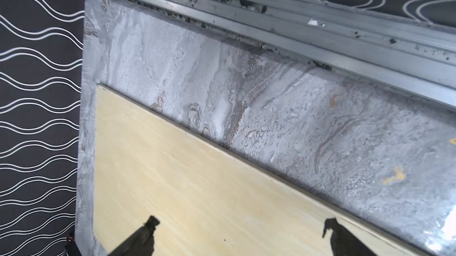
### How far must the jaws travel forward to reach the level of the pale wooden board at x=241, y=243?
6.2 cm

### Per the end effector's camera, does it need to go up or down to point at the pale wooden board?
Down

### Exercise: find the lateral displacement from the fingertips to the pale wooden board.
Left: 0.3 cm

